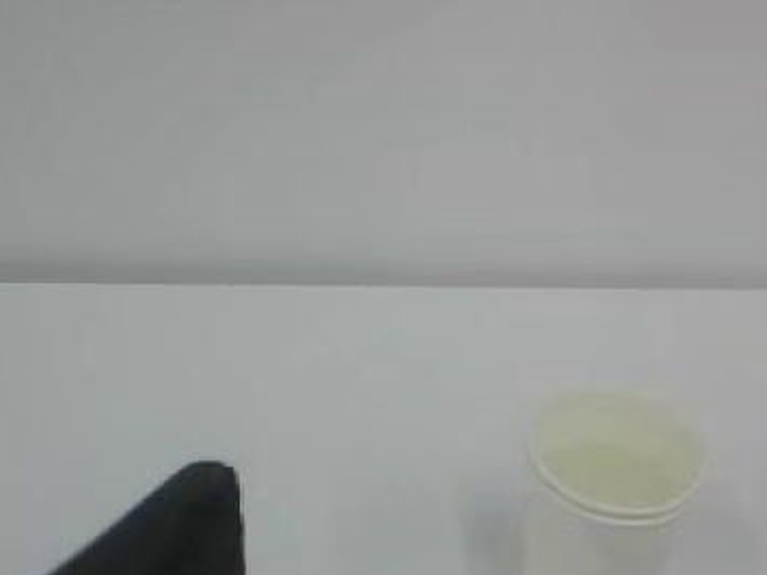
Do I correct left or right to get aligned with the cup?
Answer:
right
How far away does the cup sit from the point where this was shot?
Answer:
about 17.0 in
